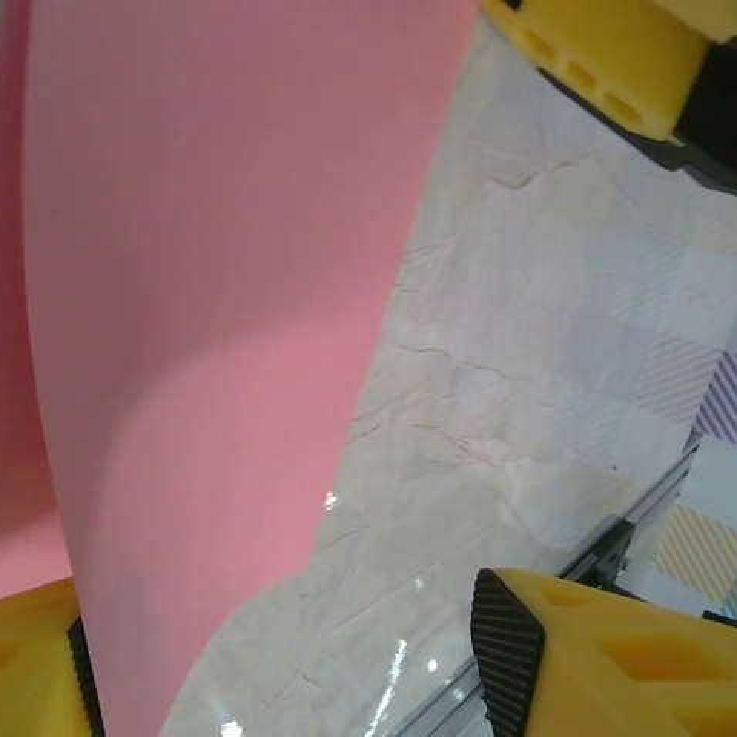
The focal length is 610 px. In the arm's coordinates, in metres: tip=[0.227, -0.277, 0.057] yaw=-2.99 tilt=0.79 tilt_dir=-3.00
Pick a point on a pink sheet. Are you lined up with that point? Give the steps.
Pink sheet: pixel (228, 154)
Going straight down, the gripper lands at: (154, 484)
Gap right in the image ≈ 0.021 m
Gap up in the image ≈ 0.059 m
Image right, in the arm's axes = (cos(yaw), sin(yaw)) = (cos(-2.99), sin(-2.99)) = (-0.989, -0.151)
Image up, in the arm's axes = (-sin(yaw), cos(yaw)) = (0.151, -0.989)
Move = gap right × image right + gap up × image up = 0.021 × (-0.989, -0.151) + 0.059 × (0.151, -0.989) = (-0.012, -0.062) m
Goal = tip + move = (0.227, -0.277) + (-0.012, -0.062) = (0.215, -0.339) m
Length of the move = √((-0.012)² + (-0.062)²) = 0.063 m
Lined up (within 0.02 m)? 0.063 ≥ 0.02, so no
